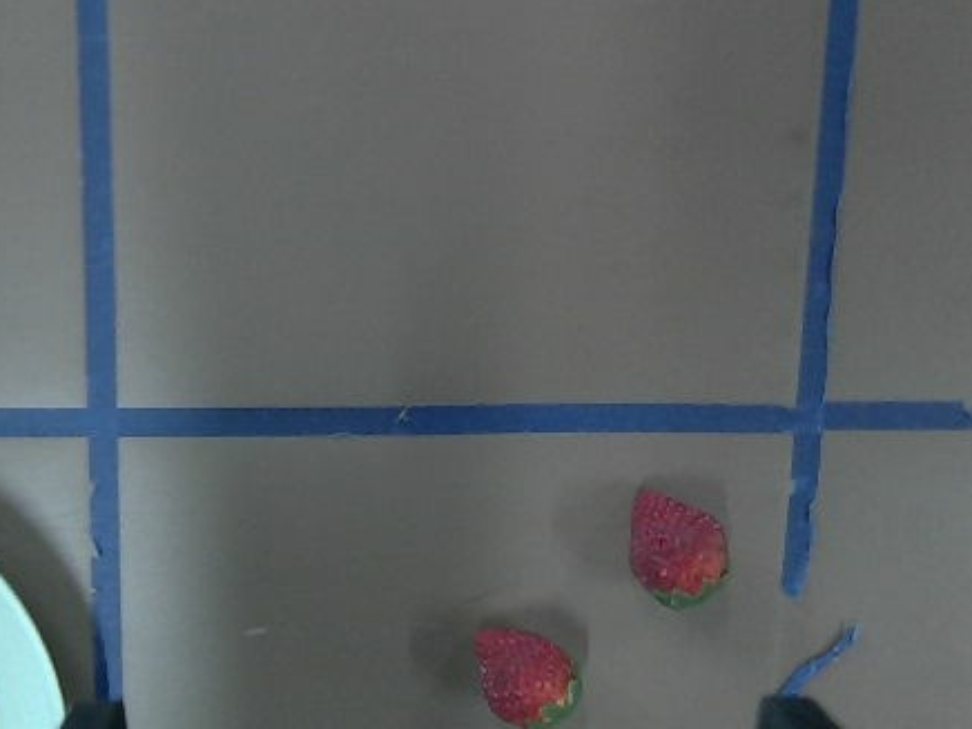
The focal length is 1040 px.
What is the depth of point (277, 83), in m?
0.33
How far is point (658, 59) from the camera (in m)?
0.33
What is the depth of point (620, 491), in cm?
35.7
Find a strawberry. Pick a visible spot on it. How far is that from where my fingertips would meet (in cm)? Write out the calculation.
Where the fingertips would meet: pixel (438, 728), depth ≈ 15.9 cm
Strawberry: pixel (681, 540), depth ≈ 33.5 cm
Ahead = object depth - fingertip depth = 33.5 - 15.9 = 17.6 cm
Right of the fingertips ≈ 9.0 cm
Down from the fingertips ≈ -1.8 cm
Distance = √(ahead² + right² + down²) = √(17.6² + 9.0² + (-1.8)²) = 19.8 cm
